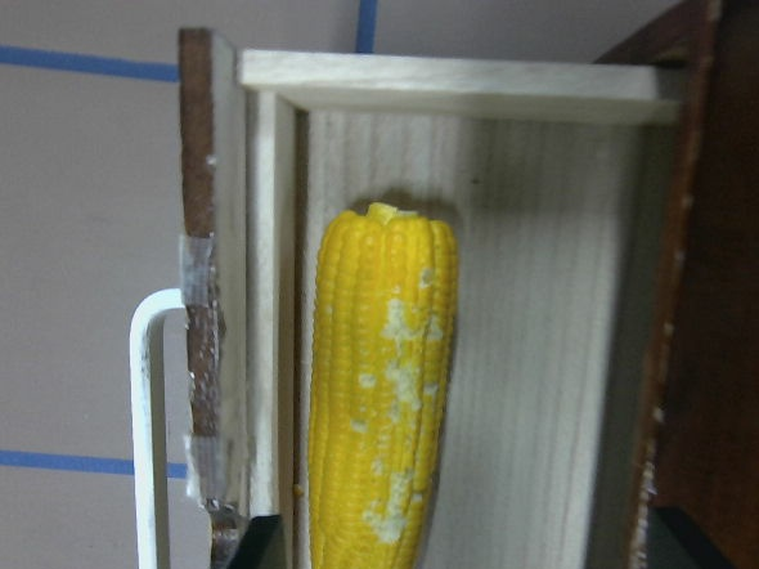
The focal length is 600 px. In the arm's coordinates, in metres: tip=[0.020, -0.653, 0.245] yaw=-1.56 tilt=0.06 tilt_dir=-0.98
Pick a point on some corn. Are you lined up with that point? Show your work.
Corn: at (387, 263)
Going straight down, the gripper lands at: (441, 451)
Offset right in the picture ≈ -0.018 m
Offset up in the picture ≈ 0.071 m
Picture right, in the arm's axes = (cos(yaw), sin(yaw)) = (cos(-1.56), sin(-1.56)) = (0.011, -1.000)
Picture up, in the arm's axes = (-sin(yaw), cos(yaw)) = (1.000, 0.011)
Move = offset right × picture right + offset up × picture up = -0.018 × (0.011, -1.000) + 0.071 × (1.000, 0.011) = (0.071, 0.019) m
Goal = tip + move = (0.020, -0.653) + (0.071, 0.019) = (0.091, -0.634) m
Length of the move = √(0.071² + 0.019²) = 0.073 m
Lined up (within 0.02 m)? 0.073 ≥ 0.02, so no
